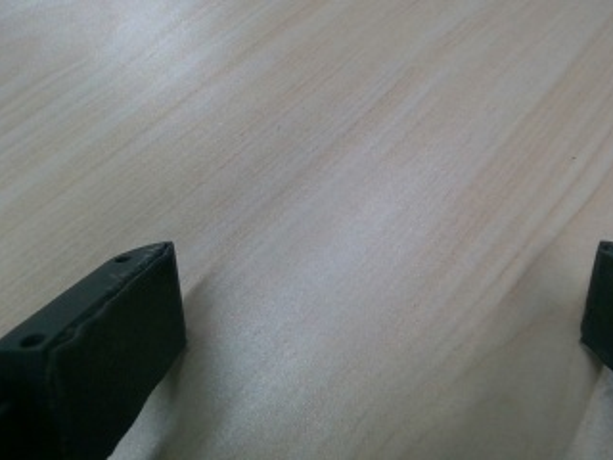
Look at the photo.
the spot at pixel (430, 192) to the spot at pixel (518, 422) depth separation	2.8 centimetres.
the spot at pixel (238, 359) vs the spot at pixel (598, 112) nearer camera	The spot at pixel (238, 359).
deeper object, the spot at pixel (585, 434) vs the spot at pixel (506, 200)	The spot at pixel (506, 200).
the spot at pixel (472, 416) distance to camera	9.0 centimetres.
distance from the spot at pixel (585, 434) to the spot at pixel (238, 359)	8.0 centimetres.
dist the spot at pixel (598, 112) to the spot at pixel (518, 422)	9.9 centimetres.
